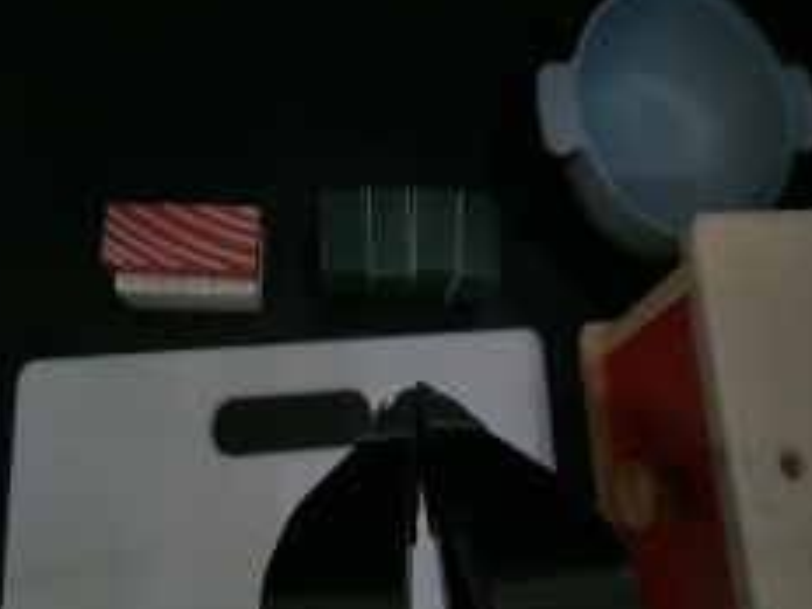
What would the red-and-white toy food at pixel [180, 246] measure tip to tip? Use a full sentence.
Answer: Tip to tip, the red-and-white toy food at pixel [180, 246] measures about 8.2 cm.
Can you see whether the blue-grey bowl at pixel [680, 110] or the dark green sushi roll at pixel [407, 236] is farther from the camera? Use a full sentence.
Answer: Of the blue-grey bowl at pixel [680, 110] and the dark green sushi roll at pixel [407, 236], the more remote from the camera is the blue-grey bowl.
